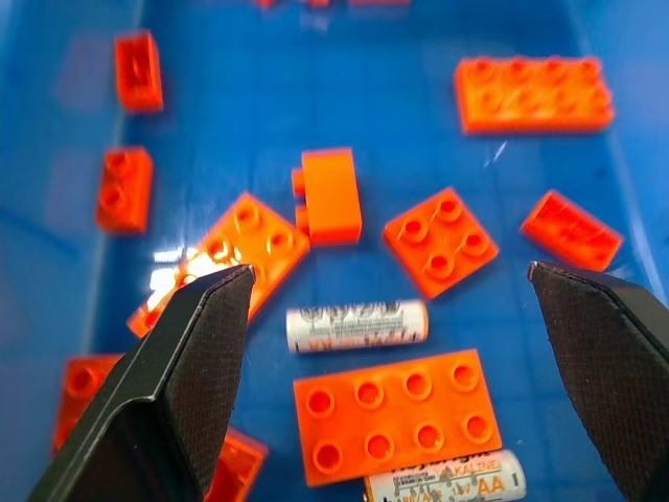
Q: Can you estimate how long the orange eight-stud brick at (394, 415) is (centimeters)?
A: 6.0 centimetres
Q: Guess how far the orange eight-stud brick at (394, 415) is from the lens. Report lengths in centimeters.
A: 12.4 centimetres
